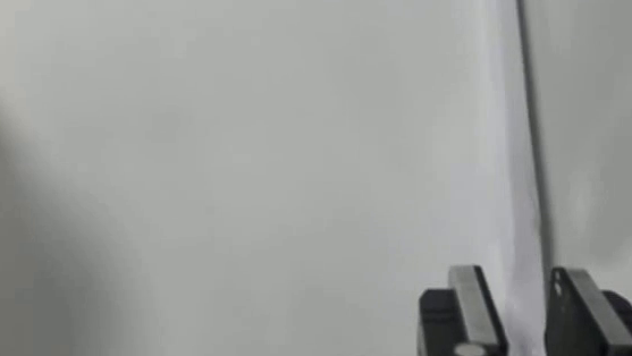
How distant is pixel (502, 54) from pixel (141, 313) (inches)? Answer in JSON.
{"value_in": 4.3}
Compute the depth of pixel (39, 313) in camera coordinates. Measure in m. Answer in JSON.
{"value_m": 0.207}
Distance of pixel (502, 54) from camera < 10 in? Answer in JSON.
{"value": true}
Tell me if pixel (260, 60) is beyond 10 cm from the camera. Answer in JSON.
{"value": true}
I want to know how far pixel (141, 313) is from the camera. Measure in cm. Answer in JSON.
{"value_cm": 20.1}
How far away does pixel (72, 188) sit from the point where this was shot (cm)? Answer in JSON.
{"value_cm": 20.2}
